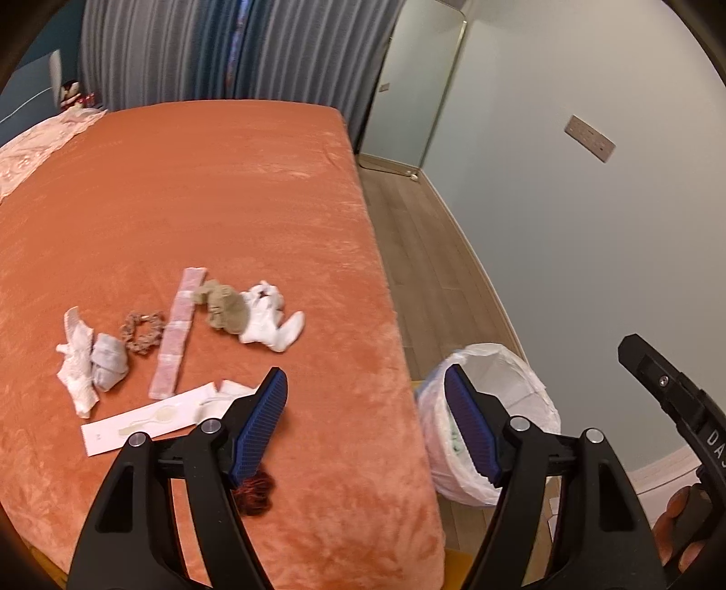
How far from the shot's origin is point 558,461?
6.0 cm

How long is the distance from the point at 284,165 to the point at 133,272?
479 mm

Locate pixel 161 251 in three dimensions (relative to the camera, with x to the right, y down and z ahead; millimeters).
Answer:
(-364, -78, 404)

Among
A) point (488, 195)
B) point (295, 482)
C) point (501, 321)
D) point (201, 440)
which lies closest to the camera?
point (201, 440)

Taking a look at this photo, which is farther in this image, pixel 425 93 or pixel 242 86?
pixel 425 93

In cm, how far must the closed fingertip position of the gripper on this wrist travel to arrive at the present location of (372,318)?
30.6

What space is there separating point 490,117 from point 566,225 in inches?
31.63

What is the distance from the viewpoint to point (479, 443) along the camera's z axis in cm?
7.8

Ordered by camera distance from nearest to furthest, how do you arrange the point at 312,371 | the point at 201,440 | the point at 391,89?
the point at 201,440 → the point at 312,371 → the point at 391,89

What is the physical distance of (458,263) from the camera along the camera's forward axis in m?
1.44

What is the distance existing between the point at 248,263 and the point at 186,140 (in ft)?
2.14

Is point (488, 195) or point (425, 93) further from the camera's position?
point (425, 93)

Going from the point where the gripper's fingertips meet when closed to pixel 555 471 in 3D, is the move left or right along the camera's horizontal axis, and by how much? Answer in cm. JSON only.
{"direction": "right", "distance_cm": 6.3}

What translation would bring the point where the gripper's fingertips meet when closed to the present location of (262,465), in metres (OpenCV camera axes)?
(-0.114, 0.158, 0.128)

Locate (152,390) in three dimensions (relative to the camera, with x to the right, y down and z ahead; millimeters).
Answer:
(-268, 120, 263)

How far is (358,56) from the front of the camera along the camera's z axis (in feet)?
4.30

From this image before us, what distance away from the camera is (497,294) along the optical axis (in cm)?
125.6

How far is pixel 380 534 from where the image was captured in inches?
9.21

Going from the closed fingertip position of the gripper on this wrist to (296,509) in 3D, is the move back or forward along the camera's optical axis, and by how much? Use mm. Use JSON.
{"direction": "forward", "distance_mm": 104}

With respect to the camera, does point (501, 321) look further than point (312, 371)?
Yes

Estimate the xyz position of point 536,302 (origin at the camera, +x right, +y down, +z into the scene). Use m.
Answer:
(0.725, 0.032, 1.021)

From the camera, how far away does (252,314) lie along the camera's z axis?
0.36 metres

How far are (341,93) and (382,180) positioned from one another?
0.69m

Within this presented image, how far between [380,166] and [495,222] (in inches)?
41.57

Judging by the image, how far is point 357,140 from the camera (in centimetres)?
181.4

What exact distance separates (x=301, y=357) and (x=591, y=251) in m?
1.02

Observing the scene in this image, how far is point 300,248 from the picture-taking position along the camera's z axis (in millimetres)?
489
